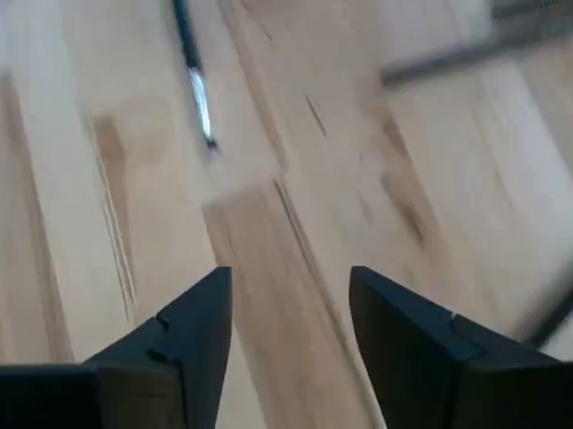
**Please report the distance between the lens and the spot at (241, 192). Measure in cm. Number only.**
16.4

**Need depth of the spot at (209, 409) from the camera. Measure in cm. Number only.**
7.8

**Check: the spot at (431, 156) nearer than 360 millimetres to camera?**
yes

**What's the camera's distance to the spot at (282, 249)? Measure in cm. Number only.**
15.7

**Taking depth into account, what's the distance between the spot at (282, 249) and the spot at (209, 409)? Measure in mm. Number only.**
84

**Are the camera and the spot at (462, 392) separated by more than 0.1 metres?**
no

